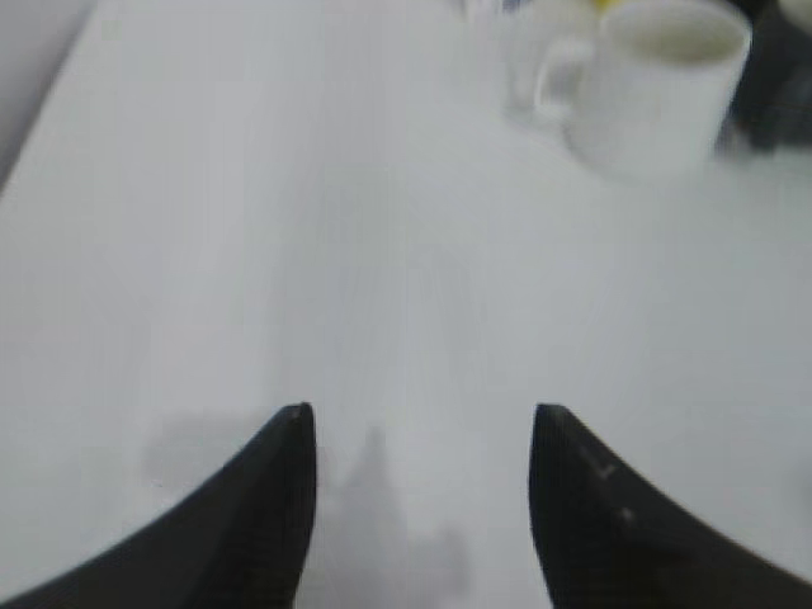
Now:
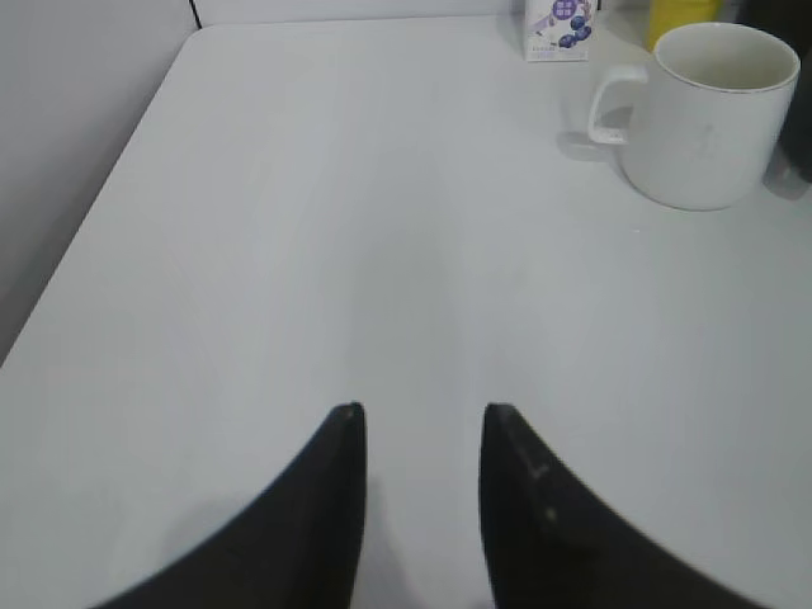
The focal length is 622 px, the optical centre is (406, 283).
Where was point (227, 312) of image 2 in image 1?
[155, 346]
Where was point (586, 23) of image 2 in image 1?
out of view
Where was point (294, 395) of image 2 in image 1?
[232, 439]
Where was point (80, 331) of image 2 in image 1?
out of view
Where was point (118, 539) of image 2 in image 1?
out of view
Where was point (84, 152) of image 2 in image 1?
out of view
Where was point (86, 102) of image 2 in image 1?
out of view
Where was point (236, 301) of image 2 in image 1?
[164, 332]
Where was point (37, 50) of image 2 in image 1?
out of view
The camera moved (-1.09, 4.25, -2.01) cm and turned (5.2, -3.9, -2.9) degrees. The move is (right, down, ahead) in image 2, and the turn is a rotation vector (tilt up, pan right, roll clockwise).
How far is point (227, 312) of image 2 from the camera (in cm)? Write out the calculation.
In image 1: (155, 346)
Lens distortion: small
Without the rotation = (155, 346) rotated by (-5.2, 3.9, 2.9) degrees = (196, 390)
Parallax in y = 390 − 312 = 78 px
Pixels from centre = 390 − 283 = 107 px
Depth = (focal length × move down − pixels from centre × move ahead) ÷ parallax = (622 × 4.25 − 107 × (-2.01)) ÷ 78 = (2643.5 − (-215.07)) ÷ 78 = 2858.57 ÷ 78 = 36.6 cm
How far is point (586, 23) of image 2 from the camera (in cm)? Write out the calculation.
In image 1: out of view, so can't triangulate
Depth ≈ 52.0 cm
